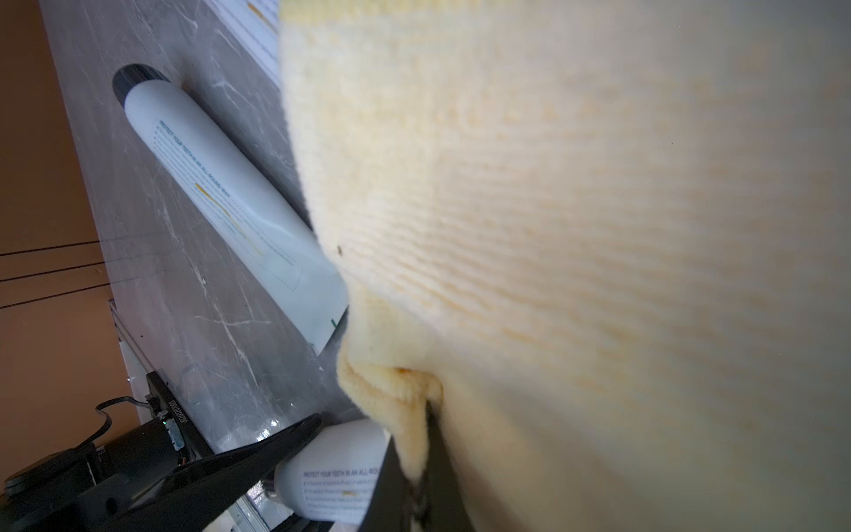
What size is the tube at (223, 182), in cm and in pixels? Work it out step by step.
Physical size ≈ 17.2 cm
Edge pixels: (127, 65), (338, 322)
Apparent size = √((338 − 127)² + (322 − 65)²) = 333 px
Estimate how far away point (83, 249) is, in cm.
48.3
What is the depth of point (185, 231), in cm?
23.0
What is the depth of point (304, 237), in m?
0.127
